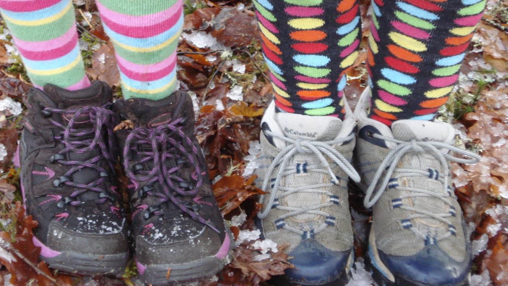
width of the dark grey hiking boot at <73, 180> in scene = 108mm
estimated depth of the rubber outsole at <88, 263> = 818mm
